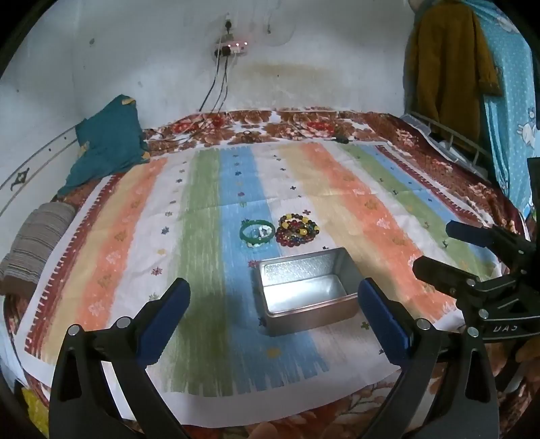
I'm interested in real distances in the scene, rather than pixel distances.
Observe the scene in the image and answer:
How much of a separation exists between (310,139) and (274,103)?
1.143 feet

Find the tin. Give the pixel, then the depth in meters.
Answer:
(305, 293), 0.321 meters

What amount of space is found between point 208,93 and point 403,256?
3.626 ft

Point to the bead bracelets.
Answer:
[297, 229]

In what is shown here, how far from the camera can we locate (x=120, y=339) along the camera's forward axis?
0.054m

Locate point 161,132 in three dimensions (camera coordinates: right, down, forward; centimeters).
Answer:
(-57.8, -46.7, 88.5)

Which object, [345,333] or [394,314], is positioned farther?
[345,333]

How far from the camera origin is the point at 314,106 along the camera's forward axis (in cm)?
105.0

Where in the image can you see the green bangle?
(257, 231)

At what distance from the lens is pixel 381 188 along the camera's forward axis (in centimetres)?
58.7

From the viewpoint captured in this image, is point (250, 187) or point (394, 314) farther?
point (250, 187)

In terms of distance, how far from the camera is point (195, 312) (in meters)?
0.288

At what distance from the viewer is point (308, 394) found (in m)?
0.176

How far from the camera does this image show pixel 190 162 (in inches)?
27.09

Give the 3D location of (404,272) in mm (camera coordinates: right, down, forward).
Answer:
(262, 99, 348)

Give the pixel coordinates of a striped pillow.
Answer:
(36, 239)

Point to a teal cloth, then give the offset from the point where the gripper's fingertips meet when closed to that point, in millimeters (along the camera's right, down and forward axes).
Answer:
(108, 142), offset (-767, -407, 547)

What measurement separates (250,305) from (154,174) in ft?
1.922

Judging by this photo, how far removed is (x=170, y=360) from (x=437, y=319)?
44.2 centimetres

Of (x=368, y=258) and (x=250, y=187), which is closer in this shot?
(x=368, y=258)

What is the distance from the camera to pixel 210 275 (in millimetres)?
346

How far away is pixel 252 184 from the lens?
577 millimetres

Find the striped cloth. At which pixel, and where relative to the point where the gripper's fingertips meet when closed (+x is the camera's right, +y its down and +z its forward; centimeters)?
(209,236), offset (-13.4, -0.6, 28.9)
